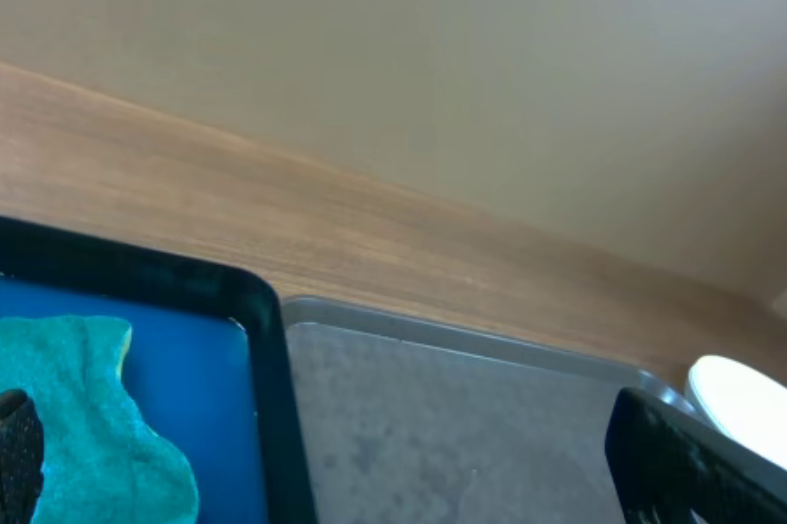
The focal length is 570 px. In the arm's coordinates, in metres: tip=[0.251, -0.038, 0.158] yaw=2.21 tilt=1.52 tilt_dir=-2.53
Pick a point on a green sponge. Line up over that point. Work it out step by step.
Green sponge: pixel (120, 481)
Where the gripper would land: below the picture
Offset right in the picture ≈ -0.023 m
Offset up in the picture ≈ 0.078 m
Picture right, in the arm's axes = (cos(yaw), sin(yaw)) = (cos(2.21), sin(2.21)) = (-0.597, 0.803)
Picture up, in the arm's axes = (-sin(yaw), cos(yaw)) = (-0.803, -0.597)
Move = offset right · picture right + offset up · picture up = -0.023 · (-0.597, 0.803) + 0.078 · (-0.803, -0.597) = (-0.049, -0.065) m
New position = tip + move = (0.251, -0.038) + (-0.049, -0.065) = (0.202, -0.103) m
Distance to move = √((-0.049)² + (-0.065)²) = 0.081 m
Lined up before moving (within 0.02 m)? 0.081 ≥ 0.02, so no
